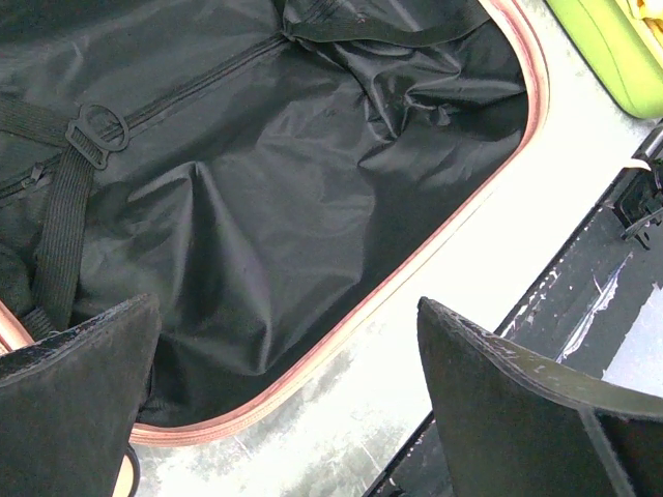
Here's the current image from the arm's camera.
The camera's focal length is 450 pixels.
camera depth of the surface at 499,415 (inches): 3.5
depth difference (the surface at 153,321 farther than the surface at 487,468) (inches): 1.9
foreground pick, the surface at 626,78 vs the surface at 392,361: surface at 392,361
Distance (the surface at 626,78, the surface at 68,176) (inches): 24.3
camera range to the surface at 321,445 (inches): 13.4
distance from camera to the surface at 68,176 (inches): 11.4
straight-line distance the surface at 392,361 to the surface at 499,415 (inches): 11.8
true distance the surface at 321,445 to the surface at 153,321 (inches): 9.5
